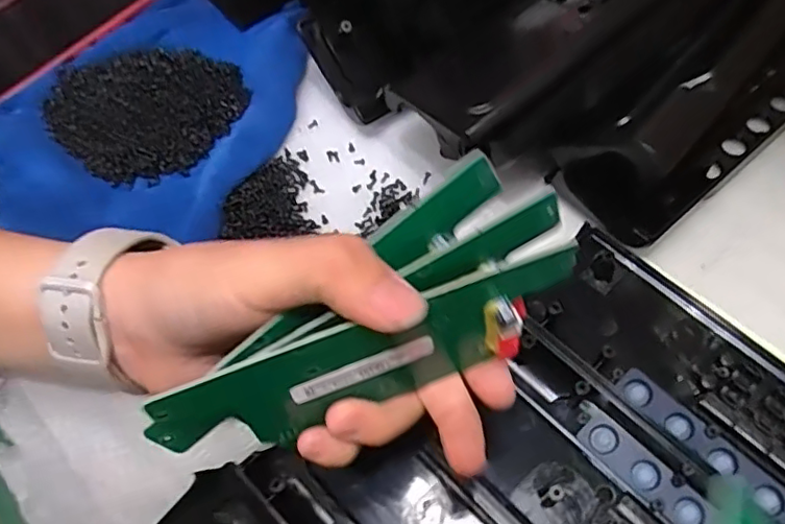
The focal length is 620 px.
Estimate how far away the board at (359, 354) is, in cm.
20.3
